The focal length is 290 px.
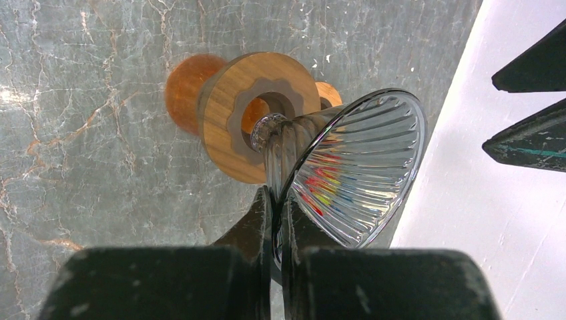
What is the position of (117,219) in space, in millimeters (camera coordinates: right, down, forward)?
(-181, 64, 318)

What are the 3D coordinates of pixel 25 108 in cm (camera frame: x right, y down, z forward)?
(-21.9, -4.5, 24.5)

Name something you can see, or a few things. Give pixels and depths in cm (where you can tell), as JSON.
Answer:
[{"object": "dripper stand", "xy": [230, 126], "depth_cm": 20.0}, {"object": "ribbed glass filter cone", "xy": [360, 160]}]

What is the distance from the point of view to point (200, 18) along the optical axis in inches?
11.68

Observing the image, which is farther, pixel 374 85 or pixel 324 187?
pixel 374 85

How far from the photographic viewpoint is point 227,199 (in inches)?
15.29

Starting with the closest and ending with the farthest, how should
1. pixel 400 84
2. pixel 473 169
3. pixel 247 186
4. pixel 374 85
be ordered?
pixel 247 186, pixel 374 85, pixel 400 84, pixel 473 169

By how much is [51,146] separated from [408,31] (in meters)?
0.513

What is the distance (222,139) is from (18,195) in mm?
214

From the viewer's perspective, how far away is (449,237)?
23.97 inches

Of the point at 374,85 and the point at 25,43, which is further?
the point at 374,85

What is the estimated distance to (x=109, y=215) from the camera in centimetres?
31.1

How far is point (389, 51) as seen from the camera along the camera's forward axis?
18.38 inches

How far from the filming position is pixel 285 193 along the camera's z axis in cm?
11.7

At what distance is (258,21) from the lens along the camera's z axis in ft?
1.087

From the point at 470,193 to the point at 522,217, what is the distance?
0.092 meters

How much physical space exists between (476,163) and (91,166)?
25.78 inches

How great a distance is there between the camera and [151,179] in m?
0.323
